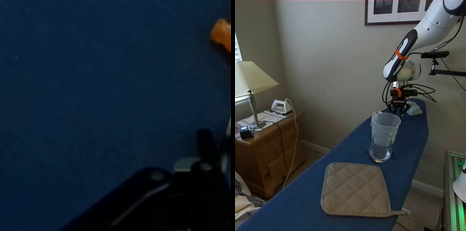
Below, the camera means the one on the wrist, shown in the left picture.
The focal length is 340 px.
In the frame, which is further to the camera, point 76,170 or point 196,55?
point 76,170

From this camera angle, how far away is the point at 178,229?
123mm

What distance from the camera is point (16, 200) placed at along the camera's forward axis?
19.7cm

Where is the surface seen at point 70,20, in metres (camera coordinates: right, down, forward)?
(-0.022, -0.046, 0.172)

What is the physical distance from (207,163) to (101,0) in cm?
9.4

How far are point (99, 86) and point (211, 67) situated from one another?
2.23 inches

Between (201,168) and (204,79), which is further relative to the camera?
(204,79)

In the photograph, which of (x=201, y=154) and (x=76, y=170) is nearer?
(x=201, y=154)

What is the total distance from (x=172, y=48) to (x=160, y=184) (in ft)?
0.246

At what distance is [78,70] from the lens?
0.577 feet

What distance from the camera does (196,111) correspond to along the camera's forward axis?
0.166 metres

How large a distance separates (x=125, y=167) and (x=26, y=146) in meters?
0.054

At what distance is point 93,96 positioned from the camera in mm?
176

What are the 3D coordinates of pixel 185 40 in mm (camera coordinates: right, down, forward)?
(34, -36, 162)

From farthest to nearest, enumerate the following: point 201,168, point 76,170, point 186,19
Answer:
point 76,170, point 186,19, point 201,168

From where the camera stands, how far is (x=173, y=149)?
172mm

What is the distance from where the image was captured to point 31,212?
7.74 inches

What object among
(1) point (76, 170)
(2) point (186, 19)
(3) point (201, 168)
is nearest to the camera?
(3) point (201, 168)

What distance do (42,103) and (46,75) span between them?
0.015 metres

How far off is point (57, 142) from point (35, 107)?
2.1 cm

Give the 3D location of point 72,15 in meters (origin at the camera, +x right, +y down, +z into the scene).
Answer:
(-0.020, -0.049, 0.172)

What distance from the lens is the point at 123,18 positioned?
0.166 meters

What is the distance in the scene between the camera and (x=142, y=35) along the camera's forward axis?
0.166 metres
